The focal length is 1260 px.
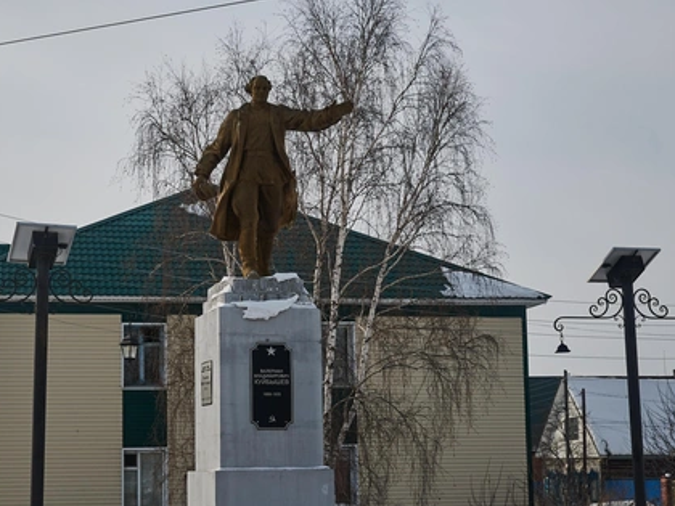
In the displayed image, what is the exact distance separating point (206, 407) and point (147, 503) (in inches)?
638

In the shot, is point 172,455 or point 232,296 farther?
point 172,455

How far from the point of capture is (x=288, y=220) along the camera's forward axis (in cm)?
1432

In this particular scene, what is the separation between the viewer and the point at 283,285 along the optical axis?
13.7m

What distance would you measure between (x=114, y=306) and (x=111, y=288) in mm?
458

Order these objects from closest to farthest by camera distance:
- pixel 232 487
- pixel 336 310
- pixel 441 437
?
pixel 232 487
pixel 336 310
pixel 441 437

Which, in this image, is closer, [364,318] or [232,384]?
[232,384]

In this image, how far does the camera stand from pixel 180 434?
88.3 feet

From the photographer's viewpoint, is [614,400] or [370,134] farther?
[614,400]

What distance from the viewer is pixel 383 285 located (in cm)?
2711

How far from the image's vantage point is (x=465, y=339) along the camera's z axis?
2613 centimetres

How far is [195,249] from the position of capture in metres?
26.0

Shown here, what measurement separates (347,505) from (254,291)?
612 inches

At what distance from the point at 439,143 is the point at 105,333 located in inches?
373

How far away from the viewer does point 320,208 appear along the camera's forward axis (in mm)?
24629

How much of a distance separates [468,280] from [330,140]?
660cm

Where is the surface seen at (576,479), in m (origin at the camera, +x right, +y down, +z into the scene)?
(7.56, 7.19, 40.30)

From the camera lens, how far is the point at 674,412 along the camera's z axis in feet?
95.3

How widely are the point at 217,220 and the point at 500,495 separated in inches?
720

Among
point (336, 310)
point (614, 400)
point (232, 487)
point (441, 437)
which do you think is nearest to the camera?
point (232, 487)

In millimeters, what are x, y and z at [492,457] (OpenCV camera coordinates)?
(3754, 4947, 30704)

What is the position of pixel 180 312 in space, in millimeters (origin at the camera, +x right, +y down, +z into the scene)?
(-3281, 1245, 26269)

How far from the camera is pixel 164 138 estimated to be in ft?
81.0
